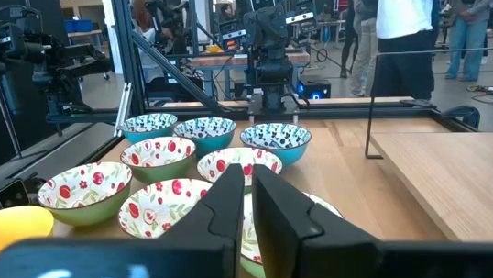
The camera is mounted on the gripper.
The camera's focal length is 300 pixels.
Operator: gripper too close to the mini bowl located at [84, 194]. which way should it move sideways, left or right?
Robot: right
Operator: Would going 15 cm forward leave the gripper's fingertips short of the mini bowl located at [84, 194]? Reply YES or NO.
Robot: YES
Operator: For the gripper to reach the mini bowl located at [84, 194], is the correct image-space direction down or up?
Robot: down
